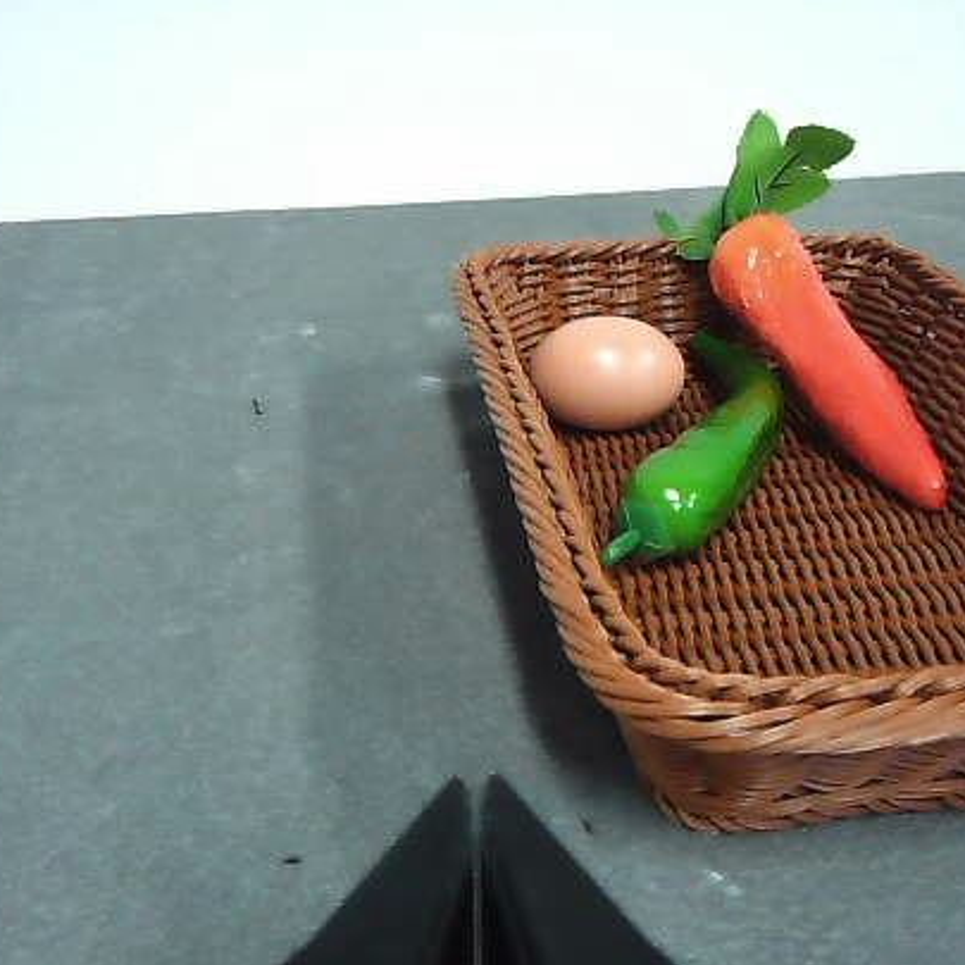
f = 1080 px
In which horizontal direction must the green pepper at (685, 492) be translated to be centred in the frame? -> left
Horizontally in the photo, is the path from the green pepper at (685, 492) to the brown wicker basket at (858, 651) to the right or to the left? -> right
which direction does the red-orange carrot at (763, 277) have to move sideways to be centered in the pic? -> left
Is the red-orange carrot at (763, 277) too wide to be grasped by fingers that can open only to 50 millimetres? True or false? -> false
For moving the brown wicker basket at (858, 651) to the green pepper at (685, 492), state the direction in the image: up or down. -> up
Ignoring left and right, is the green pepper at (685, 492) up or down from the red-orange carrot at (763, 277) in the picture? -> down
